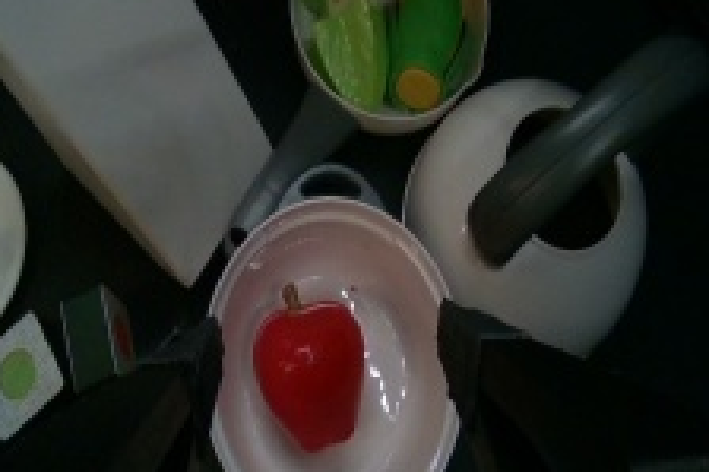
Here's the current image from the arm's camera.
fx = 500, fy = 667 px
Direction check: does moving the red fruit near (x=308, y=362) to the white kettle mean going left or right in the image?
right
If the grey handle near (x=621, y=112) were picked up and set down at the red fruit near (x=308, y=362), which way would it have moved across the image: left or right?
left
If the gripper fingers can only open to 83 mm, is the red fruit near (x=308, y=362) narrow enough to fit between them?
yes
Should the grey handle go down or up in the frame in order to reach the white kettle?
down
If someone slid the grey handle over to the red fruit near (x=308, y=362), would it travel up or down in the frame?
down
